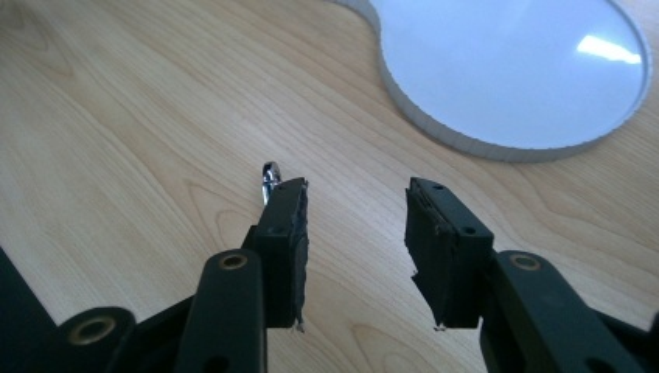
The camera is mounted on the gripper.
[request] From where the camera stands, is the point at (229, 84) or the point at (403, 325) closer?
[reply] the point at (403, 325)
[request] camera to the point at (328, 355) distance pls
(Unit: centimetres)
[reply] 16.6 centimetres
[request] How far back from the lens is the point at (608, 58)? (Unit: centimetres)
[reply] 21.6 centimetres
